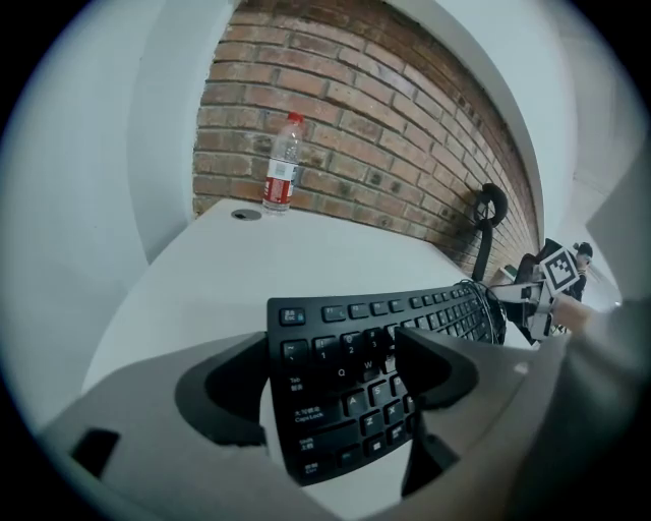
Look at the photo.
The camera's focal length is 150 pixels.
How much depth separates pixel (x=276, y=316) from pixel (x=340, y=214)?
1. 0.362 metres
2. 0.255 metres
1
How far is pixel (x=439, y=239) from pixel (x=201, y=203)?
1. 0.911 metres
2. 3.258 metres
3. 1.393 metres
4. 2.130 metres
1
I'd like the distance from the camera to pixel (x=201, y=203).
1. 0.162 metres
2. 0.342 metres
2
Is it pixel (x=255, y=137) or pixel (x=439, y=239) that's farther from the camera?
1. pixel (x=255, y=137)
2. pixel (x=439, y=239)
2
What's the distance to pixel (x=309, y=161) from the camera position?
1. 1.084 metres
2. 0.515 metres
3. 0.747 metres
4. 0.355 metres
4
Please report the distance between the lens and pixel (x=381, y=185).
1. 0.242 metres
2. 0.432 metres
2
